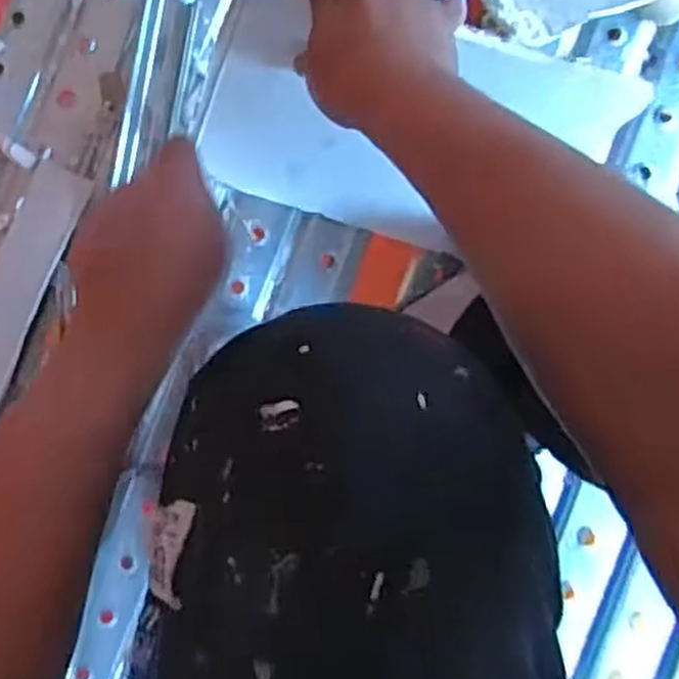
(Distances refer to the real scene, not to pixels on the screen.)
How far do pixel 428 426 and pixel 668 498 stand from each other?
78 millimetres

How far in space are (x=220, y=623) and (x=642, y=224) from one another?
210mm

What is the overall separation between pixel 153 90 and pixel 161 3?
0.247 feet

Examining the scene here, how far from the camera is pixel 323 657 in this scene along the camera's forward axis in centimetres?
28.6

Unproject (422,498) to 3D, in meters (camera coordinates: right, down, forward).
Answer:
(0.023, 0.049, 0.285)

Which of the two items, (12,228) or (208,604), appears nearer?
(208,604)

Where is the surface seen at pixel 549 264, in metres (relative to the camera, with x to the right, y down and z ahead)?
(0.078, -0.033, 0.331)

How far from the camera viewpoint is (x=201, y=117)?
23.02 inches

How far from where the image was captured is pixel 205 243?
0.409 meters

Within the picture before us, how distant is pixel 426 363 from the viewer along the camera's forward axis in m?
0.302

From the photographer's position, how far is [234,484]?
298mm

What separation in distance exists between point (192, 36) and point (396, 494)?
476 millimetres

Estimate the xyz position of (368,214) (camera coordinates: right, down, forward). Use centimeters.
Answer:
(2.0, -11.0, 67.0)

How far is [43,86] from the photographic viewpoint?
0.622 metres

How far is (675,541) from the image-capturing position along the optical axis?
29.9cm

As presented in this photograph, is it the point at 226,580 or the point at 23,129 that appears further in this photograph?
the point at 23,129

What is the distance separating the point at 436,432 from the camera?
0.953 feet

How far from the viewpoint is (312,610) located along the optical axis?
284 millimetres

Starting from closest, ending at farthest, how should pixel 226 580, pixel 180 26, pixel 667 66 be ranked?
pixel 226 580 → pixel 180 26 → pixel 667 66

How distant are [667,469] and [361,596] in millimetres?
109

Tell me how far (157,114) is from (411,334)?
404 millimetres

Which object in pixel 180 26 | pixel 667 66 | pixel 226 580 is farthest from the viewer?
pixel 667 66

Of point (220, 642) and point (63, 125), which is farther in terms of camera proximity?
point (63, 125)
